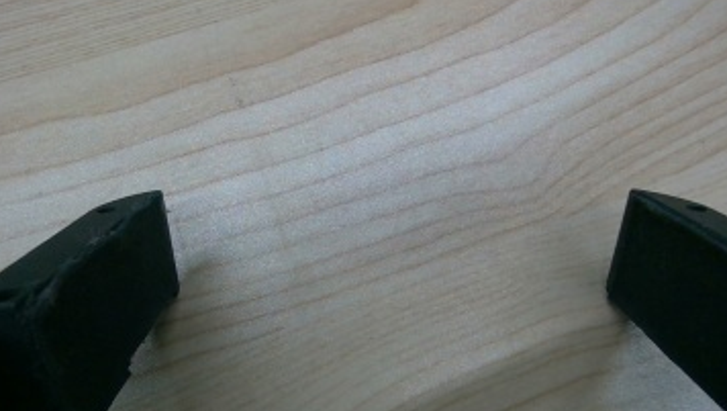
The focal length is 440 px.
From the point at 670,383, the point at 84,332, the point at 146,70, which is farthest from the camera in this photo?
the point at 146,70

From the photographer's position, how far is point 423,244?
0.101 metres

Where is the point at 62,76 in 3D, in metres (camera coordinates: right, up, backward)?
(-0.080, 0.034, -0.117)

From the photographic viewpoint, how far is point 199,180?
106 mm

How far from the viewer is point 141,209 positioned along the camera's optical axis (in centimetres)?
7.5

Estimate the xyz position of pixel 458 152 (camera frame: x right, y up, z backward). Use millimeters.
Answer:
(24, 13, -111)

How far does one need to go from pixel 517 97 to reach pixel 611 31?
3.8 centimetres

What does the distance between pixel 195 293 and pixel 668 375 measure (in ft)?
0.334

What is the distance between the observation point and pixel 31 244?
0.325 feet

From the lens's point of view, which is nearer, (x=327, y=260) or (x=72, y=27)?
(x=327, y=260)

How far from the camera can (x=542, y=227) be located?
103 millimetres

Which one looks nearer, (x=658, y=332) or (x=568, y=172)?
(x=658, y=332)

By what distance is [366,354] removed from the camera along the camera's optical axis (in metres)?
0.091

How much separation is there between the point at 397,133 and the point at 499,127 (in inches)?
1.04

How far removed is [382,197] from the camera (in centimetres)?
10.6

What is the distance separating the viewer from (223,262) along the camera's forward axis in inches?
3.88

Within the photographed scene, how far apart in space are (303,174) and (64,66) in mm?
73

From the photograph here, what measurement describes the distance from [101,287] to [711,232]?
8.9 centimetres

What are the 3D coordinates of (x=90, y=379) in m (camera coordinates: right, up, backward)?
(-0.038, -0.024, -0.060)

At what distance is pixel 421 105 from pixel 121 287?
8.1 cm

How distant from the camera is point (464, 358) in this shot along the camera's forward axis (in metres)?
0.092

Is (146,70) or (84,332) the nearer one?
(84,332)

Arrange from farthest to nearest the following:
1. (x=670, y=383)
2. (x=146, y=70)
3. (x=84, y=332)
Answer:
1. (x=146, y=70)
2. (x=670, y=383)
3. (x=84, y=332)
